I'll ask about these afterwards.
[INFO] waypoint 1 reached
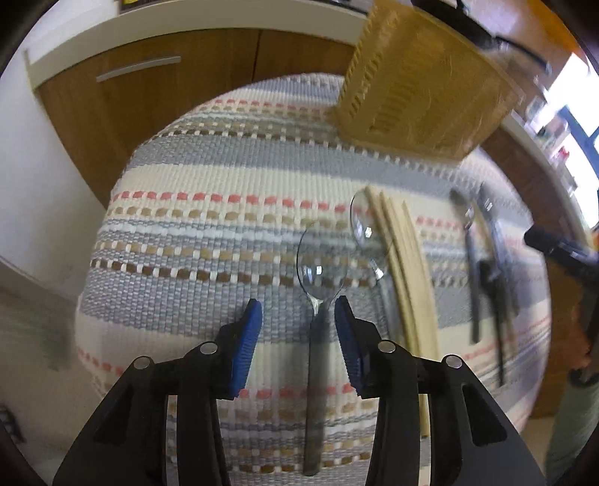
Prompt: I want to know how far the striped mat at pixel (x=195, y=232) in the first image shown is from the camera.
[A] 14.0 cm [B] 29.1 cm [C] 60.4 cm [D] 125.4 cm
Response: [A]

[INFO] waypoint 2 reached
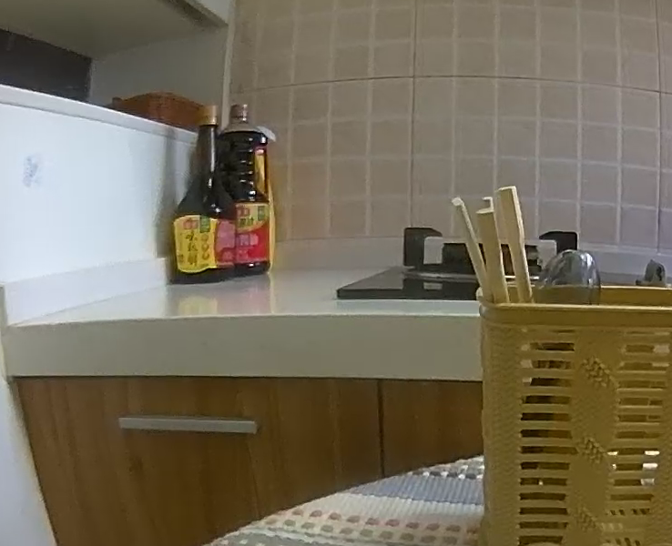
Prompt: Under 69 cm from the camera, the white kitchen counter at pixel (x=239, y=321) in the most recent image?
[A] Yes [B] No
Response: [A]

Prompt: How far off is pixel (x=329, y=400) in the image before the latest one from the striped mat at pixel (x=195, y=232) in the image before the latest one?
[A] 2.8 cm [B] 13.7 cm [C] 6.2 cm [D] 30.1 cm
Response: [B]

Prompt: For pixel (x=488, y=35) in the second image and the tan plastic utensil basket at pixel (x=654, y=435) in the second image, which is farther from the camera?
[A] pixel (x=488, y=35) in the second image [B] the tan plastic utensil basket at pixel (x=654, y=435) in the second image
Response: [A]

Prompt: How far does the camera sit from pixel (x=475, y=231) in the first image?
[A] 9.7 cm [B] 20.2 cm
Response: [B]

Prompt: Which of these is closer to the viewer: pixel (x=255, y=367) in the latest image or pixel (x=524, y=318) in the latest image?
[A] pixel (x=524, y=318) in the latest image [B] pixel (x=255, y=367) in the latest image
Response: [A]

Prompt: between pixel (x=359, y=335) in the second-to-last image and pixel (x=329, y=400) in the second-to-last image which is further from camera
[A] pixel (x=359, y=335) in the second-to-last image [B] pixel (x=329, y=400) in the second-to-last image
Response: [B]

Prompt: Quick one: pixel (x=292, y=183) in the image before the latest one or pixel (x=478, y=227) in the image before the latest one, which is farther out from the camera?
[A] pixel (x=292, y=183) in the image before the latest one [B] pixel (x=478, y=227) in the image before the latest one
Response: [B]

